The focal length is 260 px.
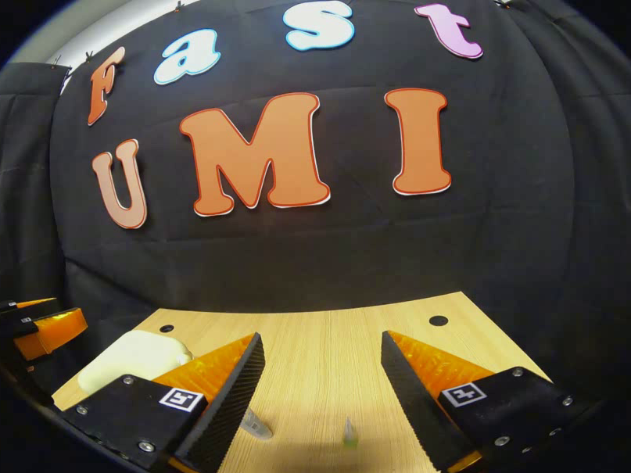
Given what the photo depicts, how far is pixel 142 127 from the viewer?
0.506m

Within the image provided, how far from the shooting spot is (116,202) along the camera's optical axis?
602mm

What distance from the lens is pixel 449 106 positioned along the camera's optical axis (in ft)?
1.564

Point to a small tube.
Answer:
(256, 426)

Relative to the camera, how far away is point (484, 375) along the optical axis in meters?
0.078

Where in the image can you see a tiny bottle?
(349, 435)

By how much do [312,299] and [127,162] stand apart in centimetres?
71.8

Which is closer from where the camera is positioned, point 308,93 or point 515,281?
point 308,93

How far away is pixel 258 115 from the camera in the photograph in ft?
1.642

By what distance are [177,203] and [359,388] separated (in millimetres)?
665

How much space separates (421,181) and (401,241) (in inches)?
7.24

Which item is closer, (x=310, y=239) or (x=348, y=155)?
(x=348, y=155)

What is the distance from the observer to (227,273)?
2.277 ft

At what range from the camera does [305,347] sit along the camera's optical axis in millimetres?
570

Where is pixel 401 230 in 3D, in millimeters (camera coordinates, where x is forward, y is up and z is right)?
(617, 17, 220)

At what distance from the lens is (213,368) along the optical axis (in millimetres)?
104

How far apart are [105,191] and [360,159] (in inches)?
30.77

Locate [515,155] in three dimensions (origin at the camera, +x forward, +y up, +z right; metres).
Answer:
(0.506, 0.251, 0.567)

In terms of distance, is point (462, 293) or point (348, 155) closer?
point (348, 155)
